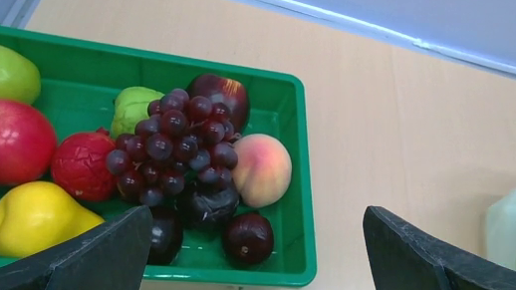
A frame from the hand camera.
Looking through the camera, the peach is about 38 cm away.
